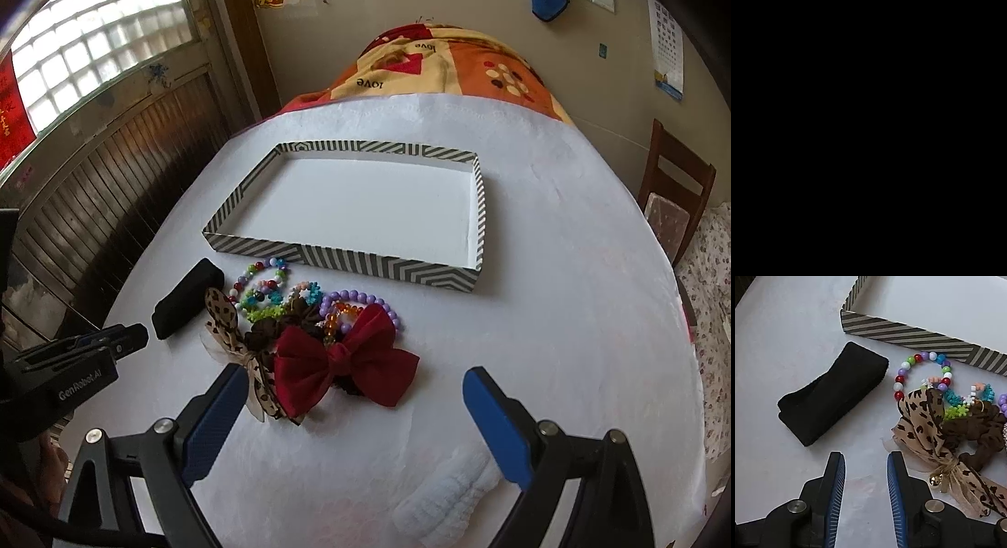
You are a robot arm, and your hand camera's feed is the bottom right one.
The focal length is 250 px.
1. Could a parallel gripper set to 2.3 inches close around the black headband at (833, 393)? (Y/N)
Y
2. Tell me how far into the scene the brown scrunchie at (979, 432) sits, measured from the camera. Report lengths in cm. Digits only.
20.7
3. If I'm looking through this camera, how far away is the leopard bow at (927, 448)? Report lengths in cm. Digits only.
19.8
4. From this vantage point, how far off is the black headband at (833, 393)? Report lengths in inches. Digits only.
8.4
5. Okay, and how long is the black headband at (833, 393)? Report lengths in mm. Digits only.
106
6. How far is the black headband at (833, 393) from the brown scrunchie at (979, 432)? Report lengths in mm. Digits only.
137
